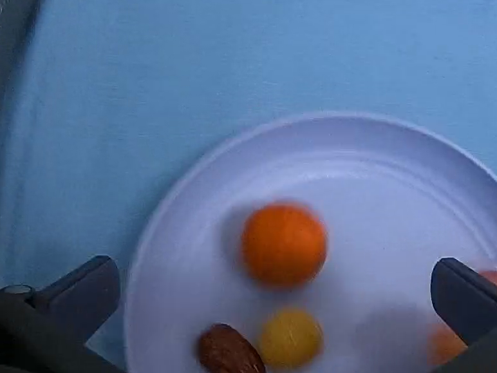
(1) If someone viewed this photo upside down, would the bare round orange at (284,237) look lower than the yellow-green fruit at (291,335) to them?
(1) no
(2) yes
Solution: (2)
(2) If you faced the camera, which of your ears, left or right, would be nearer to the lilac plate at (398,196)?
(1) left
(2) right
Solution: (1)
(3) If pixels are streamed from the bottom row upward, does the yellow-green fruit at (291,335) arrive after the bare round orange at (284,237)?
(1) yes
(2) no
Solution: (2)
